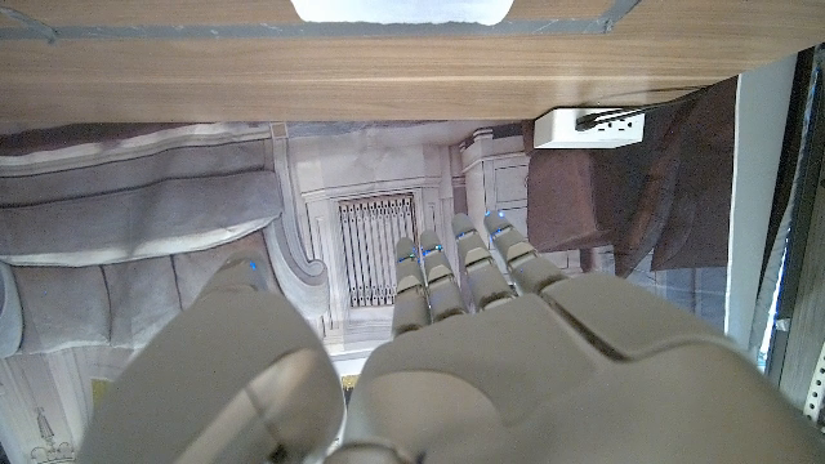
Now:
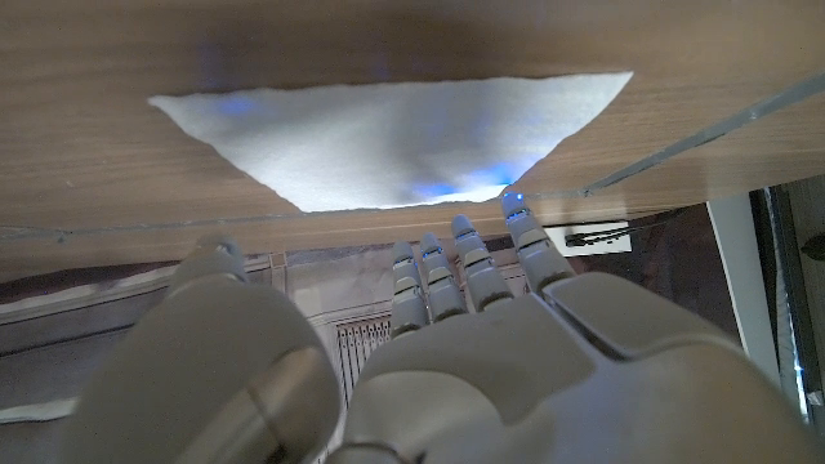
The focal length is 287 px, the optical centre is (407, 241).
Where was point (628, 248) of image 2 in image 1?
[639, 137]
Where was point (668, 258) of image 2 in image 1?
[679, 158]
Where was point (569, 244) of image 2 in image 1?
[578, 127]
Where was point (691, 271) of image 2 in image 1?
[699, 173]
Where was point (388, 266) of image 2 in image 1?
[391, 145]
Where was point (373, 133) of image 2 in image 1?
out of view
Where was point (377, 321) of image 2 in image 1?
[377, 199]
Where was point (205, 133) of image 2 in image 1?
out of view
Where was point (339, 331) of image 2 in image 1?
[340, 207]
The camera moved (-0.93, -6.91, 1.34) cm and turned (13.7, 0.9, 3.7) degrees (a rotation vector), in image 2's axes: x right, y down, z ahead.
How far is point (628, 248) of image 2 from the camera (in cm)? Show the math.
Match in image 1: (639, 137)
Lens distortion: small, but non-square pixels can throw off triangulation
Estimated depth ≈ 46.3 cm
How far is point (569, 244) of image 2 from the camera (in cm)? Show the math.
Match in image 1: (578, 127)
Lens distortion: small, but non-square pixels can throw off triangulation
Estimated depth ≈ 44.4 cm
